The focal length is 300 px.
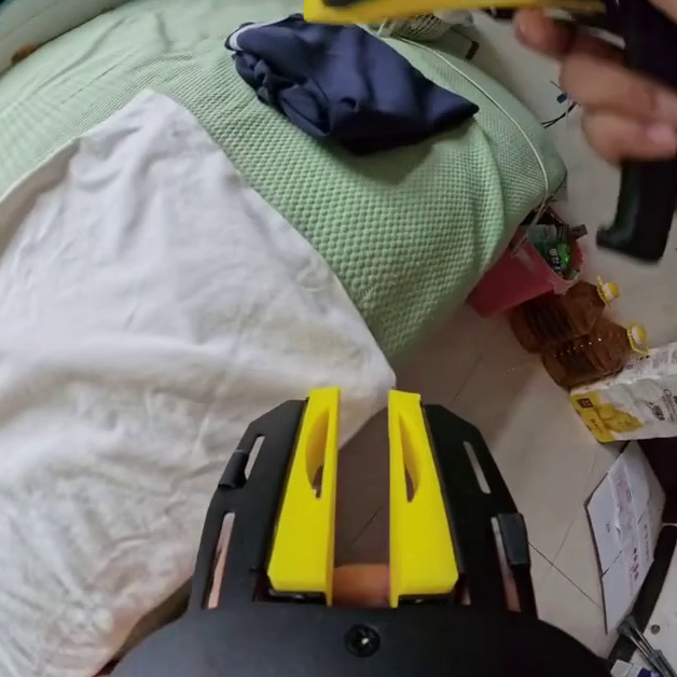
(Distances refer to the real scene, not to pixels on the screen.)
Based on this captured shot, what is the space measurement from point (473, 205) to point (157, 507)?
445 mm

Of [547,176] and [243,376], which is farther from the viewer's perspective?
[547,176]

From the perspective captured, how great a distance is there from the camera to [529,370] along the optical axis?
974 mm

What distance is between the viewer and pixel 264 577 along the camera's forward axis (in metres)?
0.05

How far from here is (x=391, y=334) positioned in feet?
0.94

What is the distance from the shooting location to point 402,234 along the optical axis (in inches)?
11.59

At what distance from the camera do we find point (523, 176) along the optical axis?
16.57 inches

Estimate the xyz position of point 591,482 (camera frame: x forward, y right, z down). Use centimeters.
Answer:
(89.1, 107.9, 55.1)

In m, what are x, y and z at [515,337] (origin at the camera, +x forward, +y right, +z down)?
(1.004, 0.648, -0.028)

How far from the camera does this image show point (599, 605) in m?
0.69

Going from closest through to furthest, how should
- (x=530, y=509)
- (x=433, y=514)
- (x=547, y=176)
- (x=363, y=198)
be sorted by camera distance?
(x=433, y=514)
(x=363, y=198)
(x=547, y=176)
(x=530, y=509)

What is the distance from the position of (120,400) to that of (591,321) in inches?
44.43

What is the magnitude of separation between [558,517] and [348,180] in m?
1.26

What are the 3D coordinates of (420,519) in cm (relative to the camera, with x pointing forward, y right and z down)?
(6.5, 2.1, 4.5)

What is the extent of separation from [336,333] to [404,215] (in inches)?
6.36

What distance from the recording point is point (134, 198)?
20.7cm

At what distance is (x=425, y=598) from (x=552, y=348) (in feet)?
3.86

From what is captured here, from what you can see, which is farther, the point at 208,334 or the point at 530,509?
the point at 530,509

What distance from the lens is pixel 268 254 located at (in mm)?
220

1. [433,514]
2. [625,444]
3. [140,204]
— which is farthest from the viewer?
[625,444]

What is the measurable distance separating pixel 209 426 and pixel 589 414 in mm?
1346

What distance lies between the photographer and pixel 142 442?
16.2 cm

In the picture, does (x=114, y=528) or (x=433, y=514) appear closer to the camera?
(x=433, y=514)
